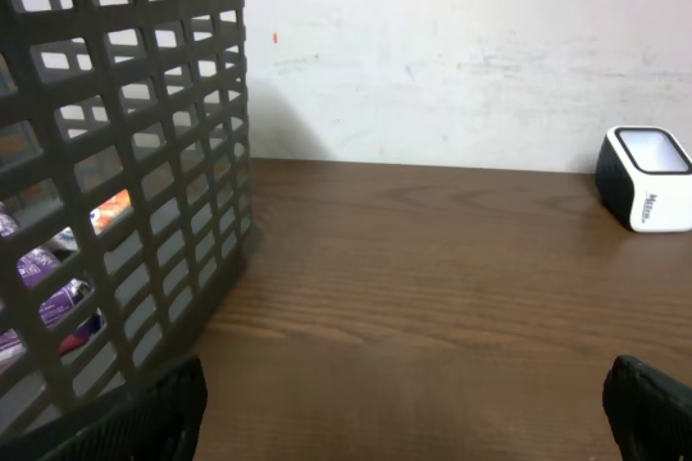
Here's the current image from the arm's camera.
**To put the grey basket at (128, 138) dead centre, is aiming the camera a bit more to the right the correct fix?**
no

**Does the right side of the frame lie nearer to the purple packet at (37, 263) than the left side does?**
no

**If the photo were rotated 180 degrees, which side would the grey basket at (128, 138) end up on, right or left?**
right

